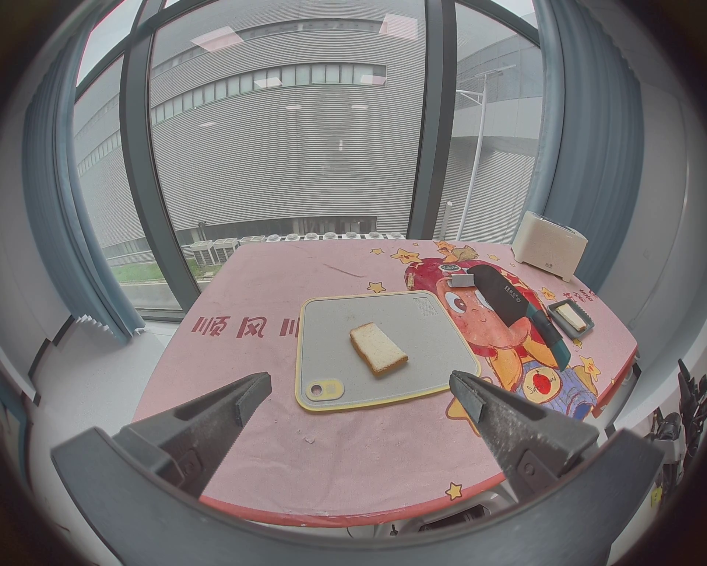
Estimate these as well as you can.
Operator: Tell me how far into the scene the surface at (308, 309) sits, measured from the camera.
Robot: 336mm
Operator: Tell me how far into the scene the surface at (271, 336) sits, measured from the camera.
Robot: 286mm
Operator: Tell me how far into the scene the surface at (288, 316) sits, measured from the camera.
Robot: 323mm
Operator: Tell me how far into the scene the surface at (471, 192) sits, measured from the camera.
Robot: 857mm
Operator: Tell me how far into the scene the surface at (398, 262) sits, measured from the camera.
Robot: 483mm
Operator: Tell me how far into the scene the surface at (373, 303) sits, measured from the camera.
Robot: 352mm
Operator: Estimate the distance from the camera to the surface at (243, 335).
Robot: 283mm
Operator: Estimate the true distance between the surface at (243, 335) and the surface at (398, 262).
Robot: 381mm
